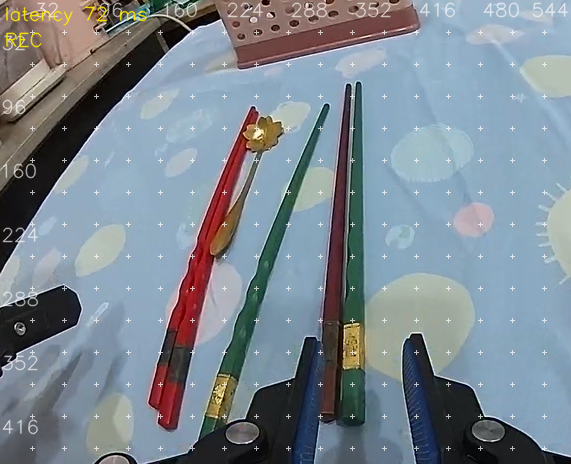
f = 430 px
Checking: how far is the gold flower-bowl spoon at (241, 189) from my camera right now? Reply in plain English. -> About 0.266m from the camera.
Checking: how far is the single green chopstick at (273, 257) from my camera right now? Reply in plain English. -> Looks like 0.211m.
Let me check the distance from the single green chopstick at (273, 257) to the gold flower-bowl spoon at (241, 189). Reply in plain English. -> My estimate is 0.070m.
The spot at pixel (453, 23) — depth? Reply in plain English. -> Maybe 0.327m.
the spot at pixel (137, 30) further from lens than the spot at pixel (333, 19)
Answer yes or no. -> Yes
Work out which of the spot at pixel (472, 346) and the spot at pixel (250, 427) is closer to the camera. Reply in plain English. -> That would be the spot at pixel (250, 427).
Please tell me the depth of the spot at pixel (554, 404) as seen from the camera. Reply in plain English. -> 0.113m, roughly.
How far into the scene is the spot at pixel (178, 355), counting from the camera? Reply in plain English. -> Maybe 0.190m.
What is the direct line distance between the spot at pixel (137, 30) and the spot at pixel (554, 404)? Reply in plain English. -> My estimate is 0.819m.
